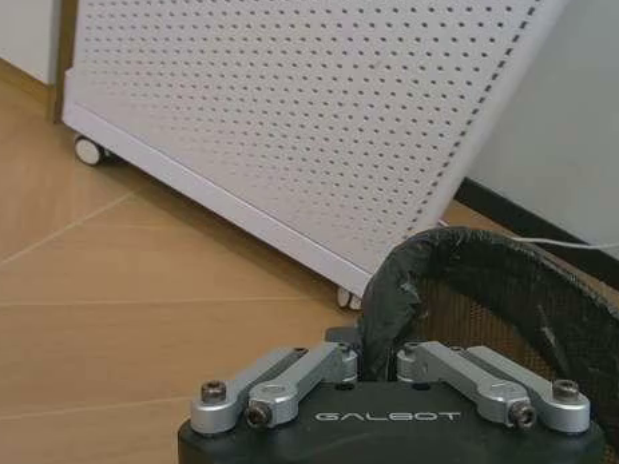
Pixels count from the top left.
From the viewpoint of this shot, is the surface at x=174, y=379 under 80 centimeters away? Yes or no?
yes
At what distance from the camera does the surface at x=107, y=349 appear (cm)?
60 centimeters
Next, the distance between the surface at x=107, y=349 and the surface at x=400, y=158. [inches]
15 inches
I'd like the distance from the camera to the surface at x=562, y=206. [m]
1.05 meters
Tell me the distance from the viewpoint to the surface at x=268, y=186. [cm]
69 centimeters
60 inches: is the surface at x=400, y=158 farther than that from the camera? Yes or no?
no
